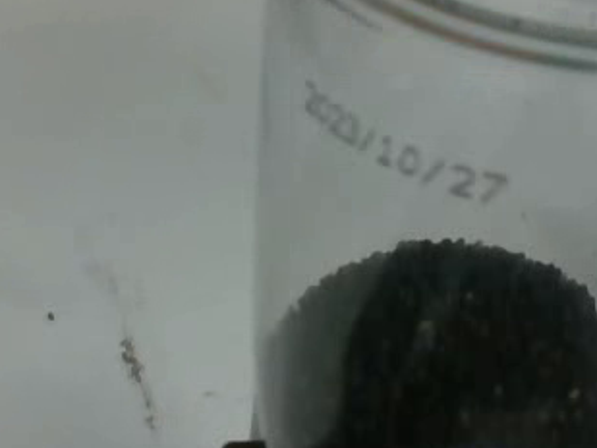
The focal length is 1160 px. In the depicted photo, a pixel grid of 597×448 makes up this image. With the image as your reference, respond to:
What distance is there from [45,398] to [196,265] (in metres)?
0.081

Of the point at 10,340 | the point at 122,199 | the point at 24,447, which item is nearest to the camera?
the point at 24,447

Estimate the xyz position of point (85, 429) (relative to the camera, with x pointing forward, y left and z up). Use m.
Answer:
(0.340, 0.063, -0.061)

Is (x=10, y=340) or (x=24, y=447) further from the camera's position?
(x=10, y=340)

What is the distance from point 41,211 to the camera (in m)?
0.413

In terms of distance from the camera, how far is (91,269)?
395 mm

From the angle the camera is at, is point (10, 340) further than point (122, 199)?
No

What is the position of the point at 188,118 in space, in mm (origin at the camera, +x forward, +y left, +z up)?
(473, 45, 43)

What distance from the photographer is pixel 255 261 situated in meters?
0.392

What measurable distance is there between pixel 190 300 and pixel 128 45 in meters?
0.159

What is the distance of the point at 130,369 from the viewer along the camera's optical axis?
1.189ft

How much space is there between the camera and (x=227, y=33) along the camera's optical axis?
1.736 ft

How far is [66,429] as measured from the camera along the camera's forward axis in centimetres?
33.9

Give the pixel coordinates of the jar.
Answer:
[480, 176]

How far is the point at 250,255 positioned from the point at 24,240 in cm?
7.9

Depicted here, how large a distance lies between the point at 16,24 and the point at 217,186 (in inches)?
5.22

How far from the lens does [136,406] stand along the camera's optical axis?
1.151 feet

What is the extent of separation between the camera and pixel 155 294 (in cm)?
39.0
